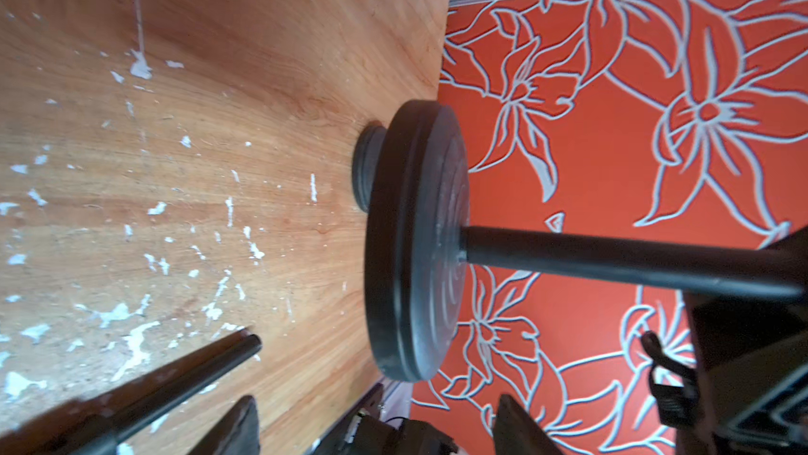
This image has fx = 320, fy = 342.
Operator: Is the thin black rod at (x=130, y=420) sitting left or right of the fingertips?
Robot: left
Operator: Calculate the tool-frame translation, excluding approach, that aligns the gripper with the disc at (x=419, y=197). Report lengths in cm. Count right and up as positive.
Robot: (+1.5, +4.8)
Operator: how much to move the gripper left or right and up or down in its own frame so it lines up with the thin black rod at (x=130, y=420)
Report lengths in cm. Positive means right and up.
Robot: (-14.3, -8.9)
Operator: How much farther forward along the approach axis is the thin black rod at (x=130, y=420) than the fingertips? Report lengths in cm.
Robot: 5.8
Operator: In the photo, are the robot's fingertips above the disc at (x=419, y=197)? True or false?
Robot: false
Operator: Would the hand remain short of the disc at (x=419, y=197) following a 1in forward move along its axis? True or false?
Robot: true
